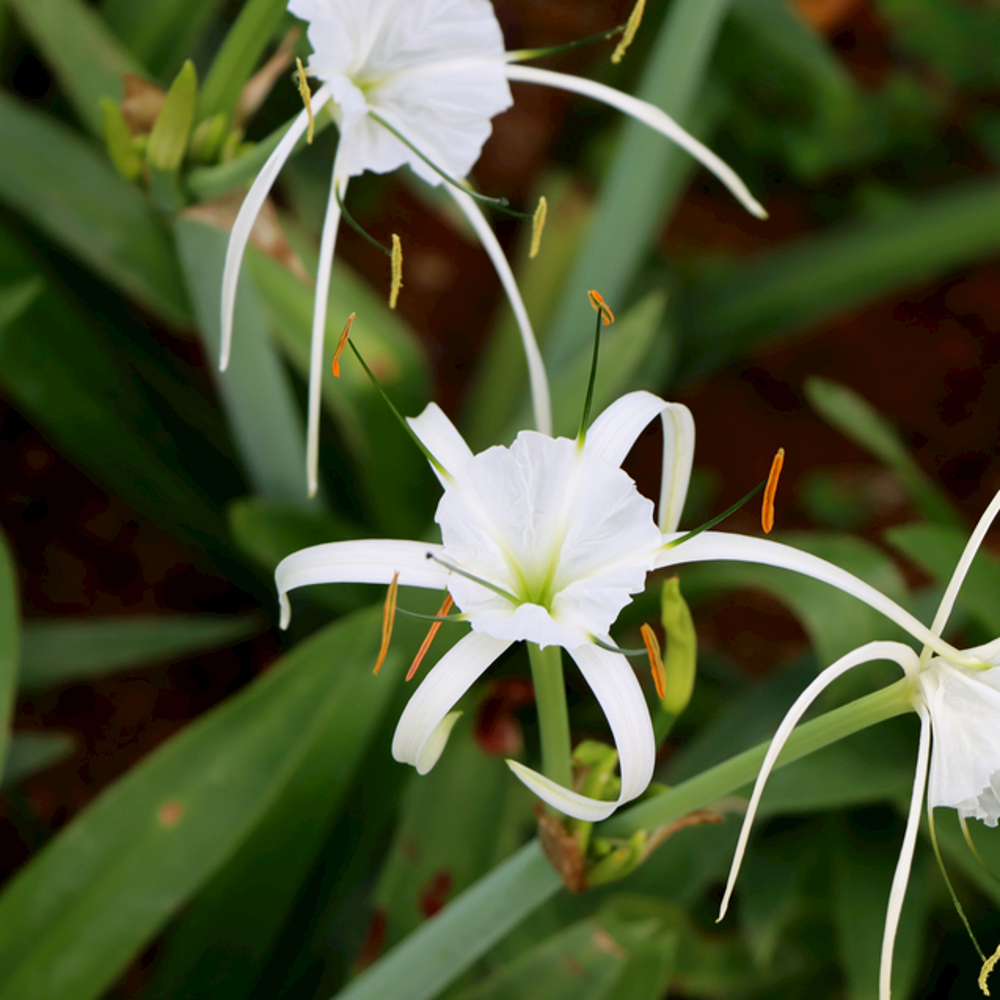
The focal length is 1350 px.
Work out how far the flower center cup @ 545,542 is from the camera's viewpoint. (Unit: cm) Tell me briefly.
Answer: The distance between the lens and the flower center cup @ 545,542 is 25.2 centimeters.
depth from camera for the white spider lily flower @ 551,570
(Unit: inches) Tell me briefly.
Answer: In camera coordinates, the white spider lily flower @ 551,570 has a depth of 10.0 inches.
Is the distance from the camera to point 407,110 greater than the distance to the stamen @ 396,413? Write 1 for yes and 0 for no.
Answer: 1
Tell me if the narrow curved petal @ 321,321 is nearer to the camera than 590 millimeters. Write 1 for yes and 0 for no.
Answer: 1
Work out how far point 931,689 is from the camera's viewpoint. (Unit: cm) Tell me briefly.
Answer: From where the picture was taken, point 931,689 is about 24.8 centimeters away.
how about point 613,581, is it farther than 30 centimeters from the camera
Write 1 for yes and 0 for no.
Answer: 0
